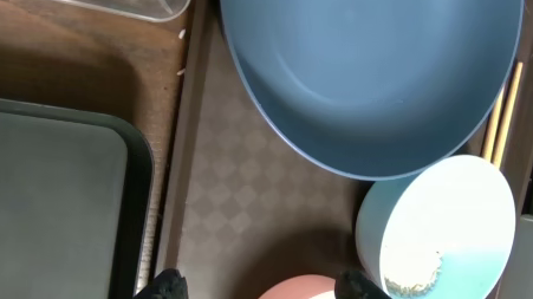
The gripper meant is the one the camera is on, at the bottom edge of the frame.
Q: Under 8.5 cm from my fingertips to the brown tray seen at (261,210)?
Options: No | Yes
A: No
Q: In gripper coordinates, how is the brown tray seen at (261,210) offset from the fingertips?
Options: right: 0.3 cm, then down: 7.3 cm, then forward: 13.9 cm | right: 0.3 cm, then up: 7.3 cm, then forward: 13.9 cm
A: right: 0.3 cm, then down: 7.3 cm, then forward: 13.9 cm
